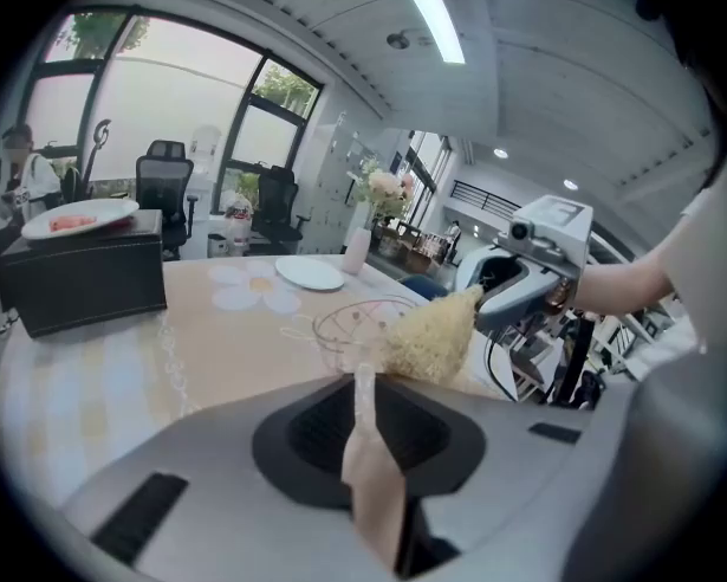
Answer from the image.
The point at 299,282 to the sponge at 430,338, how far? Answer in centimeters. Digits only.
28.4
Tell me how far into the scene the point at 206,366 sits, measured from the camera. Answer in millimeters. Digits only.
134
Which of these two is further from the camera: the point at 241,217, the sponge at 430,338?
point at 241,217
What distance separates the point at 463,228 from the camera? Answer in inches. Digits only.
187.9
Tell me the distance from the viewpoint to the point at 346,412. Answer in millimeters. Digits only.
95
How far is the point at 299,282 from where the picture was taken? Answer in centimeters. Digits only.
33.1
